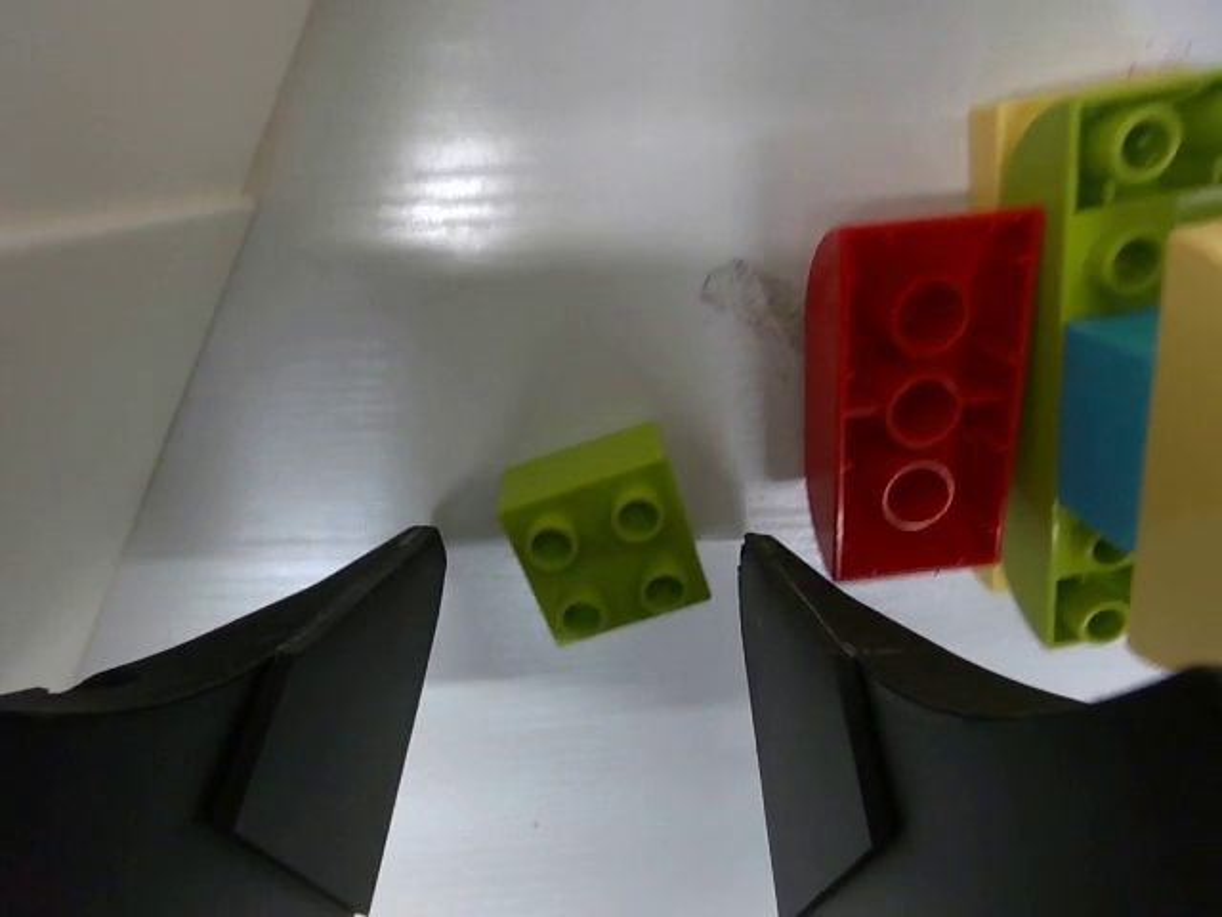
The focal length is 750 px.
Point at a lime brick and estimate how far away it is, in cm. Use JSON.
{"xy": [604, 530], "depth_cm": 13.5}
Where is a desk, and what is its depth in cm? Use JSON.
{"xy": [571, 190], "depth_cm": 13.0}
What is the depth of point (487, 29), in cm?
12.0
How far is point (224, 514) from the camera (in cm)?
15.0
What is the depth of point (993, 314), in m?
0.121
